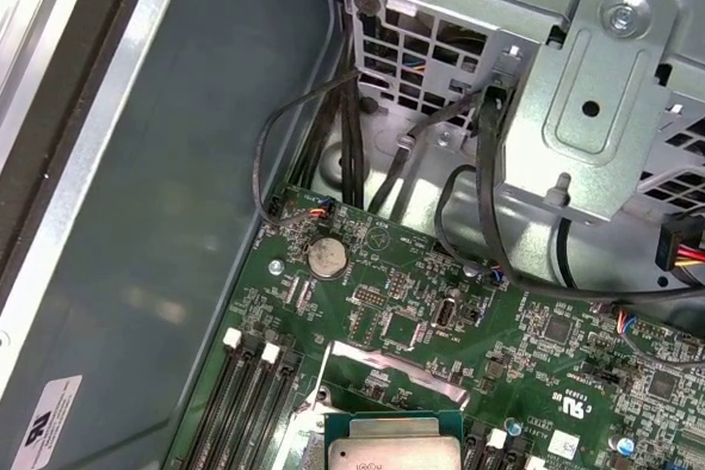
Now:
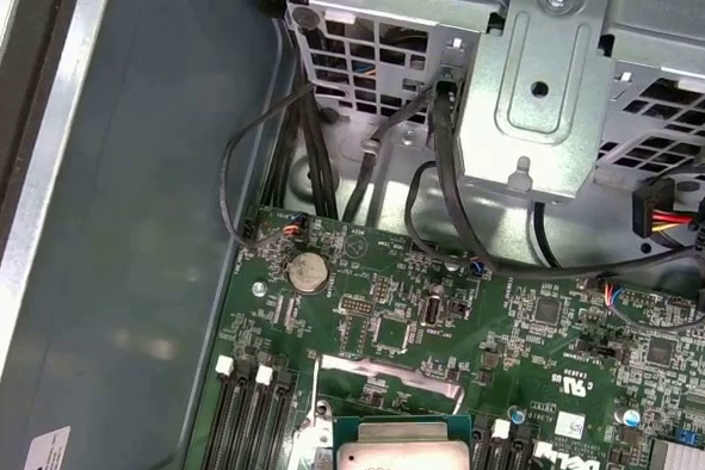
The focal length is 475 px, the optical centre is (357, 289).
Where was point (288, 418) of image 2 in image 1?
[287, 398]
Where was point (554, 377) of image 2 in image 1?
[554, 395]
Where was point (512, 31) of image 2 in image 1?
[572, 47]
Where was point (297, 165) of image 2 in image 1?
[330, 150]
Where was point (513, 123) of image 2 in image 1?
[560, 138]
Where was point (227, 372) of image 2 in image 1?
[234, 345]
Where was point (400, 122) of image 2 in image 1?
[439, 122]
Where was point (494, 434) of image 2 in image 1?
[489, 443]
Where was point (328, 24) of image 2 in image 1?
[388, 13]
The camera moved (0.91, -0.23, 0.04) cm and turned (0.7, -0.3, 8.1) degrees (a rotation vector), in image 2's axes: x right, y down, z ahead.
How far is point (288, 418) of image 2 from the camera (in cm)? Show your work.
Match in image 1: (287, 398)
Lens distortion: small
With the camera's turn undone = (287, 398) rotated by (-0.7, 0.3, -8.1) degrees = (306, 413)
Disparity in x = 306 - 288 = 18 px
Pixels from centre = 306 - 357 = -51 px
Depth = (focal length * move right - pixels from centre * move ahead) / disparity = (475 * 0.91 - (-51) * 0.04) / 18 = (432.25 - (-2.04)) / 18 = 434.29 / 18 = 24.1 cm
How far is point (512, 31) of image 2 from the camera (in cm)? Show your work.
Match in image 1: (572, 47)
Lens distortion: small
With the camera's turn undone = (572, 47) rotated by (-0.7, 0.3, -8.1) degrees = (538, 26)
Disparity in x = 538 - 512 = 26 px
Pixels from centre = 538 - 357 = 181 px
Depth = (focal length * move right - pixels from centre * move ahead) / disparity = (475 * 0.91 - 181 * 0.04) / 26 = (432.25 - 7.24) / 26 = 425.01 / 26 = 16.3 cm
